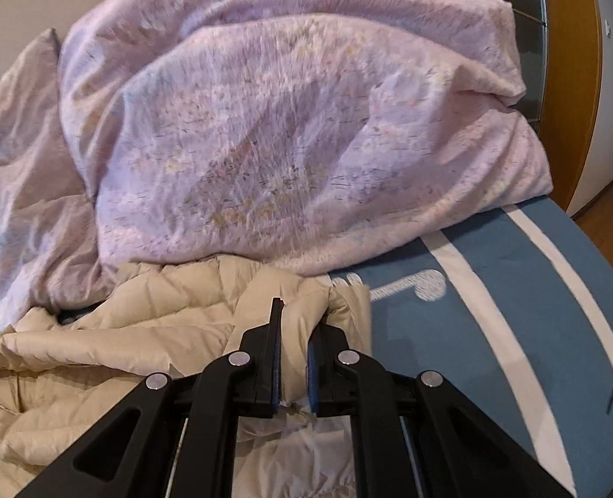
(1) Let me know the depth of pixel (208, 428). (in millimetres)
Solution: 50
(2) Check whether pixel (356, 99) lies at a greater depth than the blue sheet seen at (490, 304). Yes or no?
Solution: No
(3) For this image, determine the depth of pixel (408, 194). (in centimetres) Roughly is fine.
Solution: 21
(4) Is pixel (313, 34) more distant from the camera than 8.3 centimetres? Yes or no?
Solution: Yes
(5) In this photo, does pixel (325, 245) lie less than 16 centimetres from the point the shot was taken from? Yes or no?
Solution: No
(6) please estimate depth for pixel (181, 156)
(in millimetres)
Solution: 178
